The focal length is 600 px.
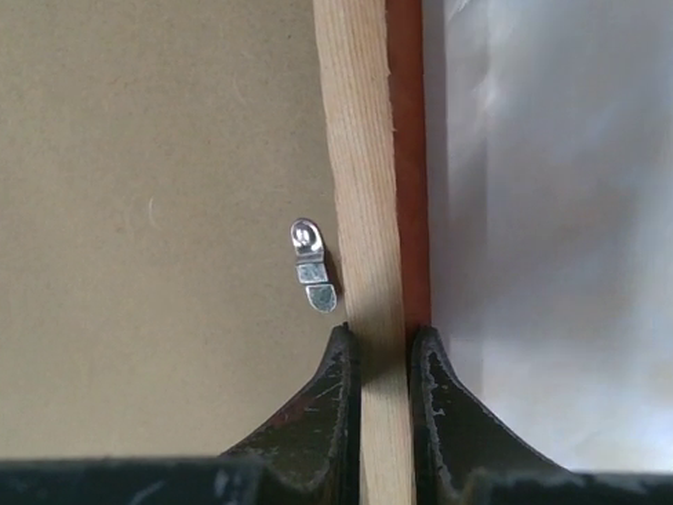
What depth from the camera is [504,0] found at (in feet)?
0.36

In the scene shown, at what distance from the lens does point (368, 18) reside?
4.22 inches

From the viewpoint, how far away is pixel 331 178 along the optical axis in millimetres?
144

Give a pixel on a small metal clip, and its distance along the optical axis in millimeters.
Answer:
[310, 266], 158 millimeters

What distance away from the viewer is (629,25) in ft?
0.33

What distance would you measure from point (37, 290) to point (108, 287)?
0.04 m

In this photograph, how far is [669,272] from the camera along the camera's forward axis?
11.9 centimetres

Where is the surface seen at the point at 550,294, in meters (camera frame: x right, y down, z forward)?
(0.050, 0.010, 0.134)

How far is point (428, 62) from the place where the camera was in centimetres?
12.1

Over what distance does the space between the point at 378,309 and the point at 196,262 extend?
0.07 meters

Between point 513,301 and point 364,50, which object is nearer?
point 364,50

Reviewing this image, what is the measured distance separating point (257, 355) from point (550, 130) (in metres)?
0.11

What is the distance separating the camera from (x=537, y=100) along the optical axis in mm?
115

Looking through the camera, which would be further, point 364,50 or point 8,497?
point 364,50

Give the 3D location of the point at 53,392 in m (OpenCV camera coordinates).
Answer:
(-0.111, 0.055, 0.250)

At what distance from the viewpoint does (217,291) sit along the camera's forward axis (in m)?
0.18

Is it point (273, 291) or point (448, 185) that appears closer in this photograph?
point (448, 185)

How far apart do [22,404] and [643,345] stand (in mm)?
247
